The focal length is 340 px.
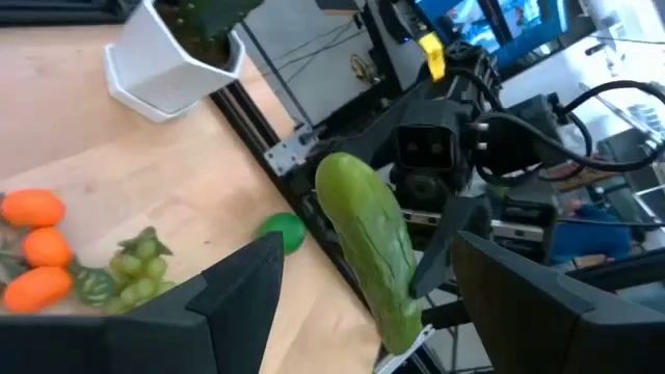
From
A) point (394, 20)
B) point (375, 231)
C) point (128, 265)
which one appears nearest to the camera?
point (375, 231)

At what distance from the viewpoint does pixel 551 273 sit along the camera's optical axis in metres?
0.07

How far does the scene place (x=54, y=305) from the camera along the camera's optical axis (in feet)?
1.02

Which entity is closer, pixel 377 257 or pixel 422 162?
pixel 377 257

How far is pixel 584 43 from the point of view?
13.196 ft

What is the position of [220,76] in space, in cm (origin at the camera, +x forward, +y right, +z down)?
(43.0, -14.7, -14.6)

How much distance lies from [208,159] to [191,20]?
20.4 cm

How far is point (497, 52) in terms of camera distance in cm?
137.2

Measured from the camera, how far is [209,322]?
0.06m

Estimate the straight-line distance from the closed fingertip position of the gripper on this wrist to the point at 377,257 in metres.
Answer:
0.08

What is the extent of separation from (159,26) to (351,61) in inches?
133.57

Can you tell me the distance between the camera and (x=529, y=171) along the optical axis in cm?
29.1

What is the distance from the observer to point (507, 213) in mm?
247

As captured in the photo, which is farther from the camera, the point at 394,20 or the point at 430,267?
the point at 394,20

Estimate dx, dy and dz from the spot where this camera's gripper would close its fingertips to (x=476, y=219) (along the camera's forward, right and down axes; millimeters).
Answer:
(121, 87, 1)

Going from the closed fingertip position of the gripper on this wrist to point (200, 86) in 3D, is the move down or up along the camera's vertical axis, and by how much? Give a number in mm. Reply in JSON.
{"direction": "up", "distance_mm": 154}

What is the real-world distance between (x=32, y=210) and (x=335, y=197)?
300 mm

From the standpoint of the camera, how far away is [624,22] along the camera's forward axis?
11.900ft

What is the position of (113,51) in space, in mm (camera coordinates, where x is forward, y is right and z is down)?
(435, -289, -181)

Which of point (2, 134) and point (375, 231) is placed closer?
point (375, 231)

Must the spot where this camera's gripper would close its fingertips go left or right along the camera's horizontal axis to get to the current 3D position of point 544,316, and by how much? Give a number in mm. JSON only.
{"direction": "right", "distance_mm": 30}

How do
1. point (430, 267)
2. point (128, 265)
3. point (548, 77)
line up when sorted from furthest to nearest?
point (548, 77), point (128, 265), point (430, 267)

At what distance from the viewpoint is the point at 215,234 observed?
1.582 ft

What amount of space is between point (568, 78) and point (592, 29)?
0.56m

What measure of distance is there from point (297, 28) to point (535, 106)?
2.96m

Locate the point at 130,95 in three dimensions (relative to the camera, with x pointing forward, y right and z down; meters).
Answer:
(0.440, -0.270, -0.125)

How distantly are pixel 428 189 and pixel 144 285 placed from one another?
0.946 feet
